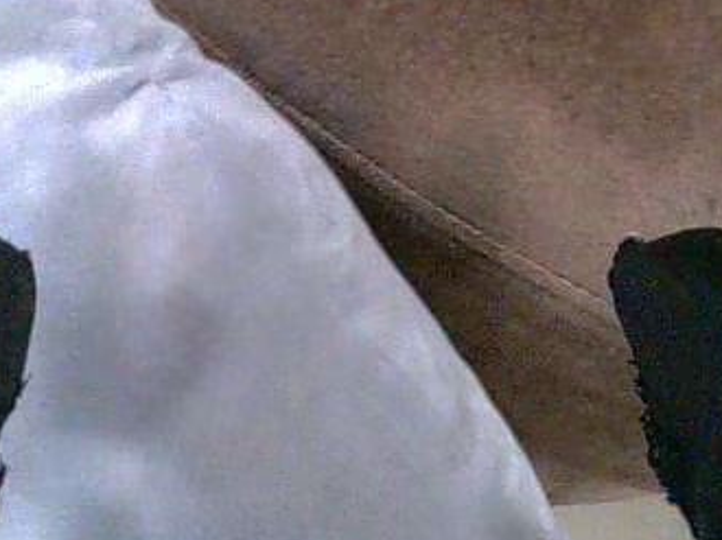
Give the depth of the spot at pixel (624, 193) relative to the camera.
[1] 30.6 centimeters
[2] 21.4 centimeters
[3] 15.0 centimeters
2
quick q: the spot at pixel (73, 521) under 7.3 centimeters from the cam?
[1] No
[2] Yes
1
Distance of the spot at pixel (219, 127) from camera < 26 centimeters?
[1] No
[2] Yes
2
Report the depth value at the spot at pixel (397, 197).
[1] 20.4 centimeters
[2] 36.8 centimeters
1
